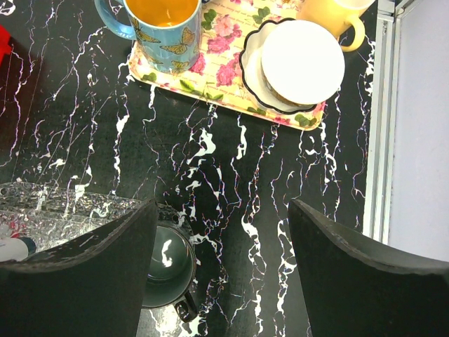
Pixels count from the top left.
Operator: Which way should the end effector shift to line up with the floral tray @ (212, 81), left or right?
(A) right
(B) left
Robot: B
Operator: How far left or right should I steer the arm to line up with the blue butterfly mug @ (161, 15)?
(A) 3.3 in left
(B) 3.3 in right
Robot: A
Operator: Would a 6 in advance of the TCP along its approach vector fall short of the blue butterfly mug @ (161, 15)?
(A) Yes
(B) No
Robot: A
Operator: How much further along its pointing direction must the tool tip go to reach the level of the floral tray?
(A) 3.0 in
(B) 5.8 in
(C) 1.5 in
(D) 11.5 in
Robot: D
